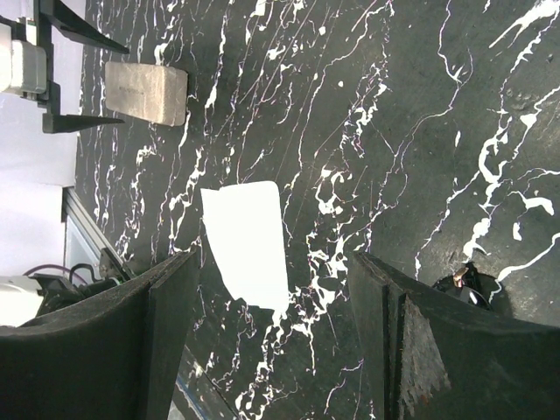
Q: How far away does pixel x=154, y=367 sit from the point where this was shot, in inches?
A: 3.4in
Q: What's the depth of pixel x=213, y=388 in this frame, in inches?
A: 18.7in
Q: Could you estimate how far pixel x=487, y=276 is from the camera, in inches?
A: 8.9in
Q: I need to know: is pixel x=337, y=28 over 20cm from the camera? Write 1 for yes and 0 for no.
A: 1
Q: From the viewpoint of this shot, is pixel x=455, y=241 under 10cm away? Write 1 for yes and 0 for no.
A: 0
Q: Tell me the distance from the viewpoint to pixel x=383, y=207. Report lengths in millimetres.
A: 270mm
